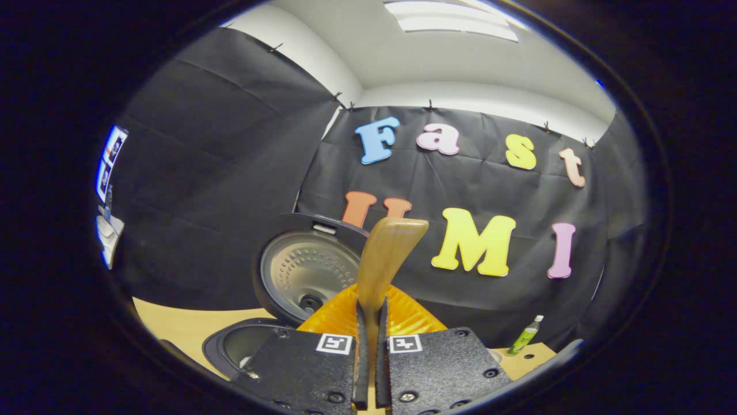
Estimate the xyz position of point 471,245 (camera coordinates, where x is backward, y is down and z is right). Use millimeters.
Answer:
(-686, 167, 440)

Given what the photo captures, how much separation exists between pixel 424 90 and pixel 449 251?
197.1 cm

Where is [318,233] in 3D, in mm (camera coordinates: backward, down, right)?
(-224, 31, -63)

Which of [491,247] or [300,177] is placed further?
[300,177]

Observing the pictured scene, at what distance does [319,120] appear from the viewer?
38.50 inches

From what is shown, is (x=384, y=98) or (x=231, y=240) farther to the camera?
(x=384, y=98)

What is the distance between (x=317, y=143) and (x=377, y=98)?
53.67 inches

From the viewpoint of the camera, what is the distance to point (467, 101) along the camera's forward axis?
4.355ft

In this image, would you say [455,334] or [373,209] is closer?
[455,334]

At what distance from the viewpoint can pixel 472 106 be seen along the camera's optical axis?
129.0 centimetres

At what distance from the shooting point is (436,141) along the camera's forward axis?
88.9 cm

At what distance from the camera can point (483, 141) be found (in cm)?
80.3

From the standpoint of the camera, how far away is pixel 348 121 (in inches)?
42.78

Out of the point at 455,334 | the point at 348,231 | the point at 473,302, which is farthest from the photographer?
the point at 473,302

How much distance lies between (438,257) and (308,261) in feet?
2.037

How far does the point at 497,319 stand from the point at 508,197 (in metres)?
0.632

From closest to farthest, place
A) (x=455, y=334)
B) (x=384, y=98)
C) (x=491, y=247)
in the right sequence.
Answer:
(x=455, y=334) → (x=491, y=247) → (x=384, y=98)

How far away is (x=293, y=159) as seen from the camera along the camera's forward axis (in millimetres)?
887

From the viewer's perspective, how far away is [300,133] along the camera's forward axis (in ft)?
2.918

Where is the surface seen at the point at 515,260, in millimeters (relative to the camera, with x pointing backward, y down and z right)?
(-582, 242, 633)

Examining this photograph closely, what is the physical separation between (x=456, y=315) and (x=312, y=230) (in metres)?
0.718

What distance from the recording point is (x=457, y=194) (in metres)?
0.787

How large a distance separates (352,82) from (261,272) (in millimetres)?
2419
